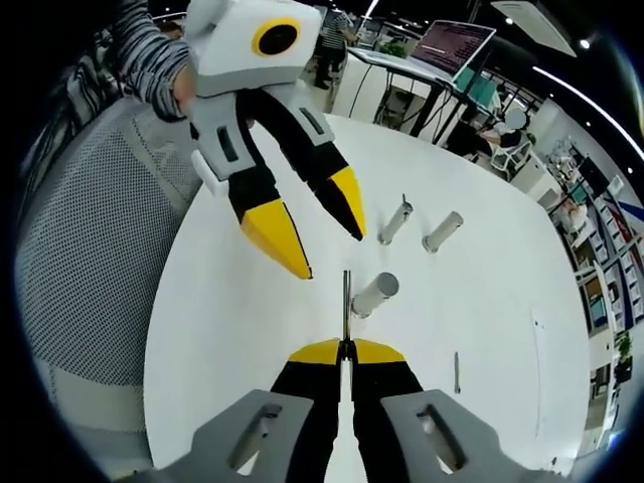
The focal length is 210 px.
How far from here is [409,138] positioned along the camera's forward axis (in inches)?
18.01

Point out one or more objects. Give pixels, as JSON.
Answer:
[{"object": "held cotter pin", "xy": [346, 301]}]

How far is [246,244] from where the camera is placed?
0.702 ft

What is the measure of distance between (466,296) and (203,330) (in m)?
0.310

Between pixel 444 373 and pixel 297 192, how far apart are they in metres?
0.285

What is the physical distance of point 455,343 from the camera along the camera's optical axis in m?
0.204

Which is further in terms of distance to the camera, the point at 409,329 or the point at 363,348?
the point at 409,329

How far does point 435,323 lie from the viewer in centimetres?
21.4

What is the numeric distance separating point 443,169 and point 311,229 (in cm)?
35.6

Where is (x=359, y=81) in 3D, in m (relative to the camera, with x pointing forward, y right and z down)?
(1.467, 0.220, -1.463)

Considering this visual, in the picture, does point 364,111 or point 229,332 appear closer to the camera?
point 229,332

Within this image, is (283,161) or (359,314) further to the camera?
(283,161)

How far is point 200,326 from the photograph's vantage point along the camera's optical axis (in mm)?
158

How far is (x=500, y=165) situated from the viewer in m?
1.725

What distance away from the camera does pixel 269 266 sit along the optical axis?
207 millimetres

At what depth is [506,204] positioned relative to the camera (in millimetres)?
441

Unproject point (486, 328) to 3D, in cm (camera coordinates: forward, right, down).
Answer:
(22.3, 21.0, 11.4)

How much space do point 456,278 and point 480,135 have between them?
7.383 ft
